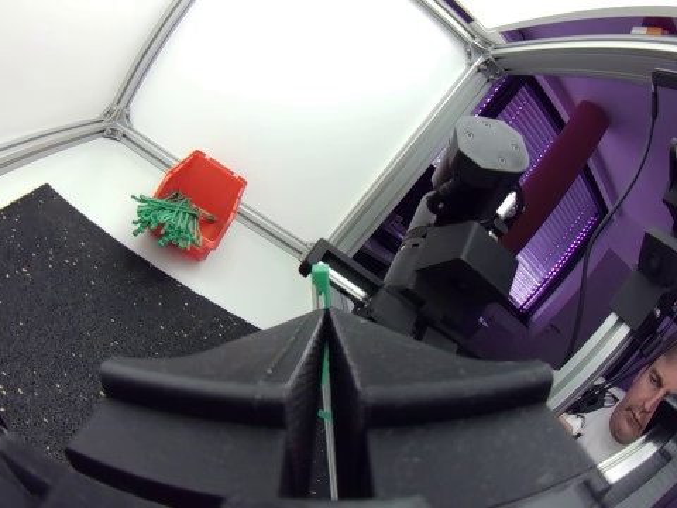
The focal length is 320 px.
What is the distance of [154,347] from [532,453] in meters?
0.42

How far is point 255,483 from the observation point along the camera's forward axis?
0.03 meters

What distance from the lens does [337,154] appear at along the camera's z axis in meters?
0.79

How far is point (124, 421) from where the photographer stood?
1.35 inches

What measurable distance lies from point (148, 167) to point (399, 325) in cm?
74.3

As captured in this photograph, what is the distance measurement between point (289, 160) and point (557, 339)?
331.7 centimetres

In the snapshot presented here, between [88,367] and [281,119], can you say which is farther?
[281,119]

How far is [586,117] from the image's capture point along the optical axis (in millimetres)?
1774

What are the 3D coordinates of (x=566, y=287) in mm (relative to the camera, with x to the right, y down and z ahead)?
(2346, 384, 2689)

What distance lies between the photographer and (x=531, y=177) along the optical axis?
214.1 centimetres

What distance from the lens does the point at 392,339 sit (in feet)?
0.23

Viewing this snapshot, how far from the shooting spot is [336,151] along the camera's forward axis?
782mm

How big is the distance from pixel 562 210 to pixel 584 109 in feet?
4.04

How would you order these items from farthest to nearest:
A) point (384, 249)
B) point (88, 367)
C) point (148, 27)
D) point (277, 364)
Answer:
point (384, 249) → point (148, 27) → point (88, 367) → point (277, 364)

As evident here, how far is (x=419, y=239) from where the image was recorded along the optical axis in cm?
23.1

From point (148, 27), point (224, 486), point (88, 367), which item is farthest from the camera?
point (148, 27)

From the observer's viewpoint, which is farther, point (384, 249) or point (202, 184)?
point (384, 249)

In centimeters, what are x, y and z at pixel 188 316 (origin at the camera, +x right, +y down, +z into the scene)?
(-21.9, 9.5, 42.9)

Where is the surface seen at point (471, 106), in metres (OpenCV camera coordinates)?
(0.355, -0.379, 0.725)

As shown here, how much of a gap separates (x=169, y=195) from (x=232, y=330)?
31.2 cm

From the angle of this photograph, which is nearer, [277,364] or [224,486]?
[224,486]

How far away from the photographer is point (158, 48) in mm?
579

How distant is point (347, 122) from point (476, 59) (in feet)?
1.27
